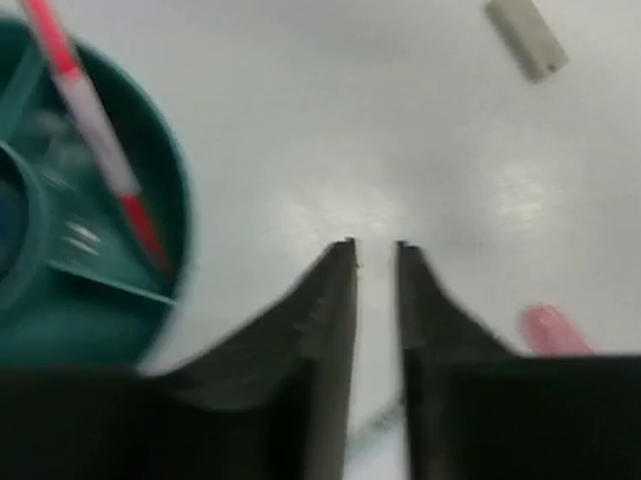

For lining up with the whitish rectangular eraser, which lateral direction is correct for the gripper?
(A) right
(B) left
A
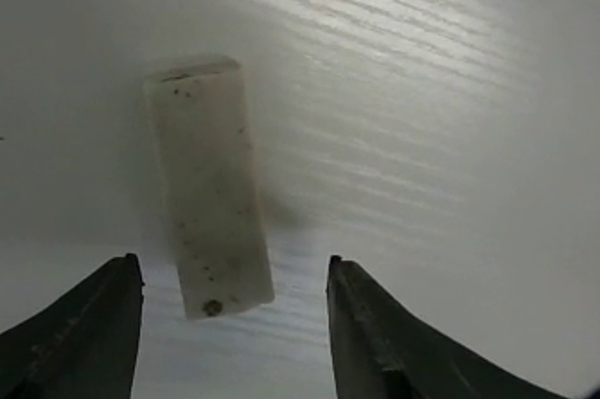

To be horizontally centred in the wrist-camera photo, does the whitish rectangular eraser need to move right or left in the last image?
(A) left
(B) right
B
